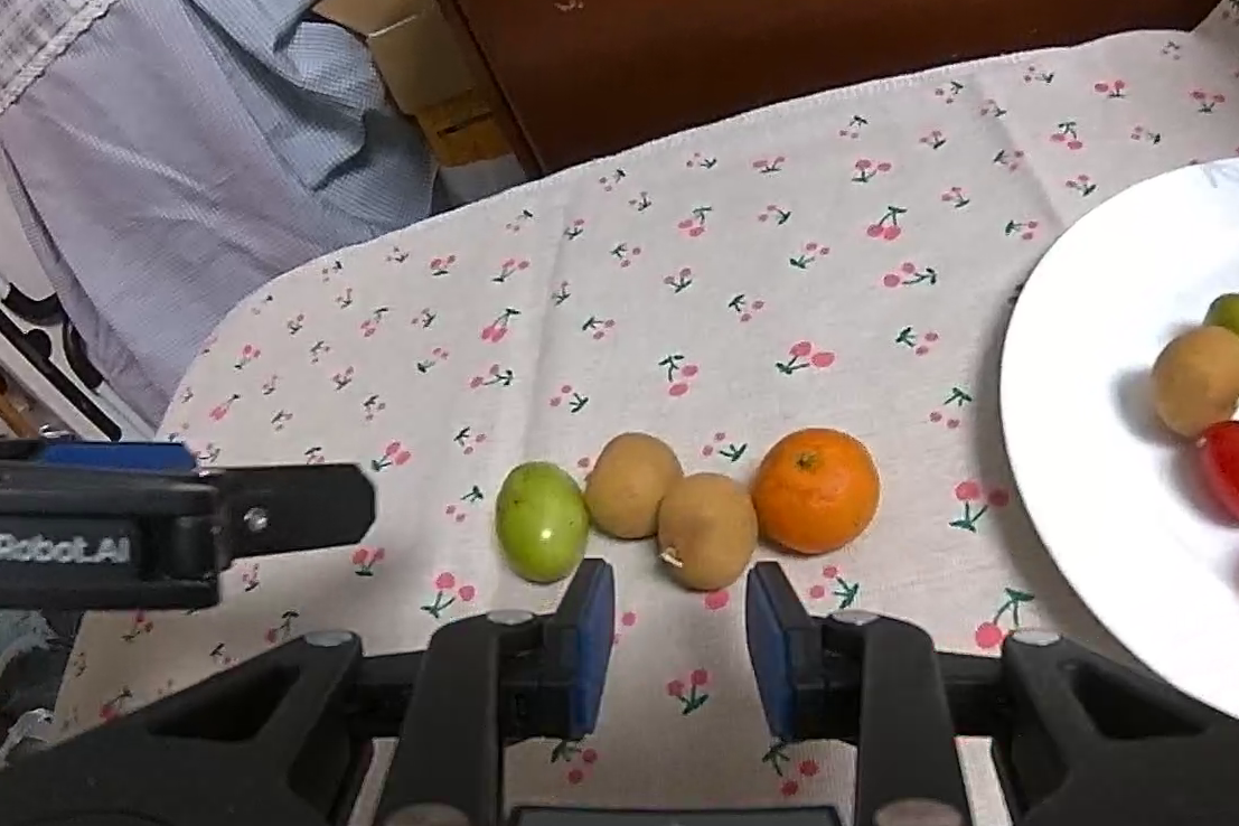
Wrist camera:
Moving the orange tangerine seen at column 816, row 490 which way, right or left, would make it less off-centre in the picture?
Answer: Left
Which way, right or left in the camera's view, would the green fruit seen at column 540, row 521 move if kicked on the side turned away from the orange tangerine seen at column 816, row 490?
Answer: Right
